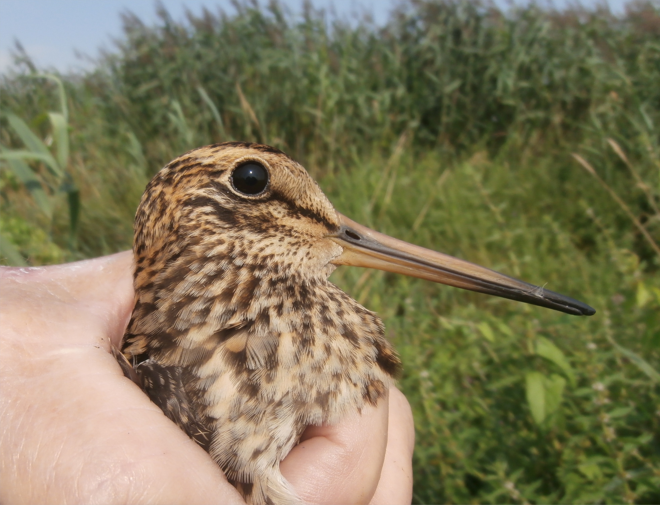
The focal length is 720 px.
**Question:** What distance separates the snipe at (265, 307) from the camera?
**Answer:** Its depth is about 16.2 centimetres.

